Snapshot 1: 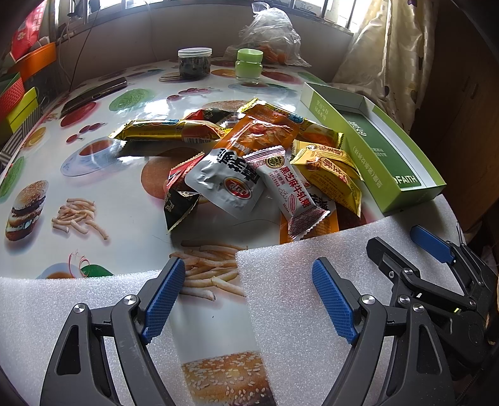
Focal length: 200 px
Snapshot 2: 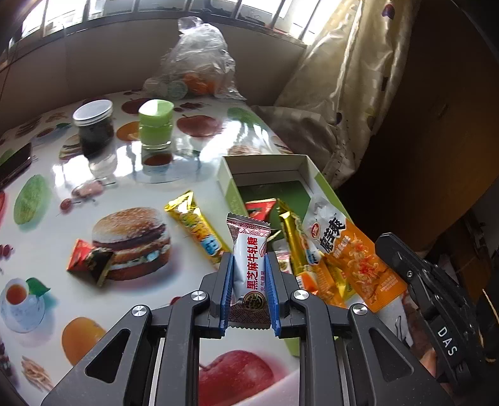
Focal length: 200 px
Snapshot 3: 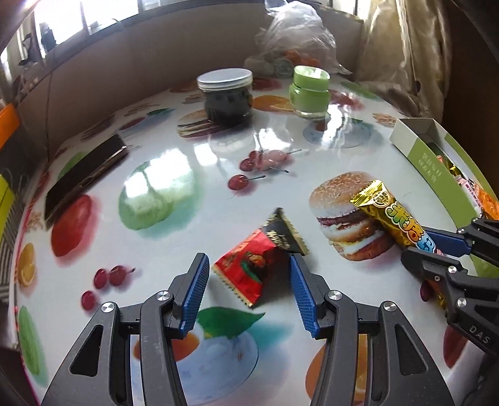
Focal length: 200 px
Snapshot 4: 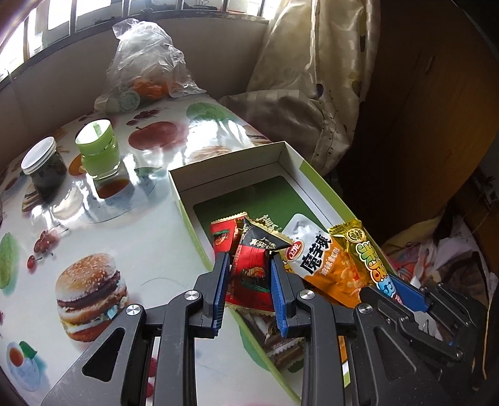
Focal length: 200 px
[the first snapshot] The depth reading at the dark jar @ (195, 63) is 11.8 in.
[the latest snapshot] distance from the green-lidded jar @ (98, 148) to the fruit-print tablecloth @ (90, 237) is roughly 4.0 in
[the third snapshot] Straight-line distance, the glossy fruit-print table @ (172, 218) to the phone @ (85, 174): 6.4 in.
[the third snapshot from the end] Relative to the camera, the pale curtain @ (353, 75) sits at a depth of 17.6 in.
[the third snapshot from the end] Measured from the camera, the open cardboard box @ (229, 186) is 8.8 in away.
